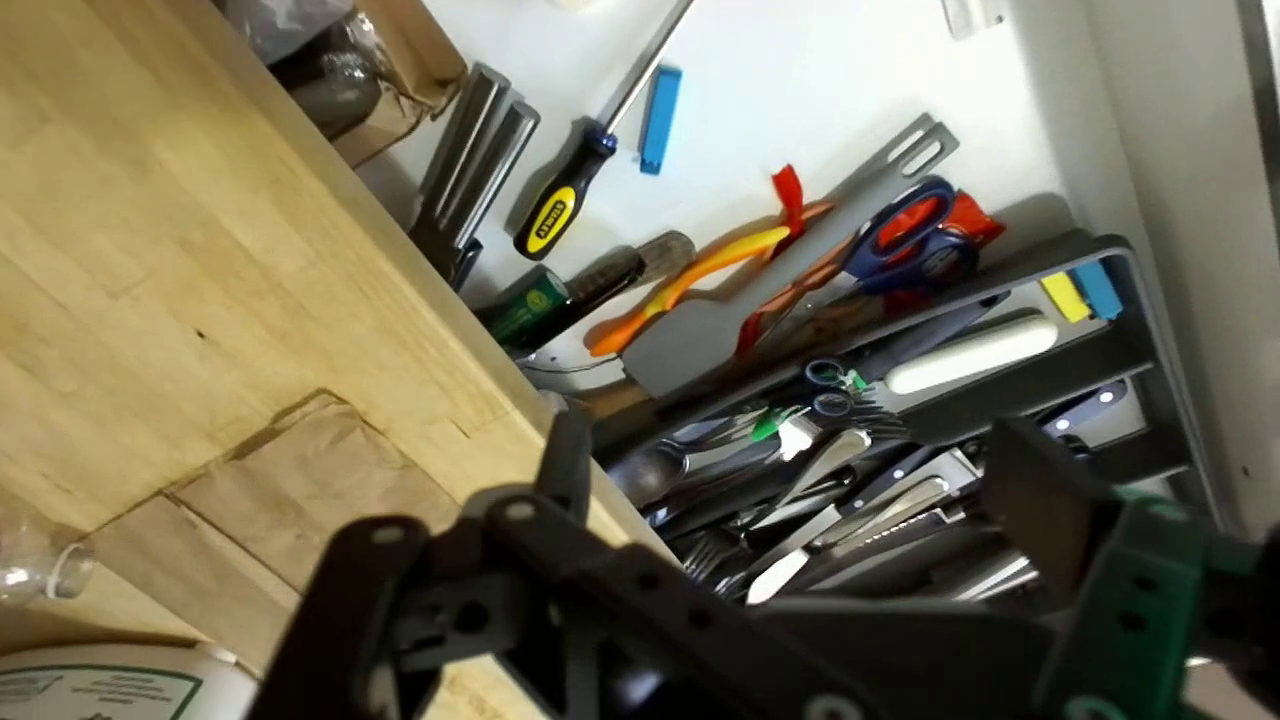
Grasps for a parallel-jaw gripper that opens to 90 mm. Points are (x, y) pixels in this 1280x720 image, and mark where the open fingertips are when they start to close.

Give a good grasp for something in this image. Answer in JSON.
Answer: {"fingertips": [[537, 166], [600, 208]]}

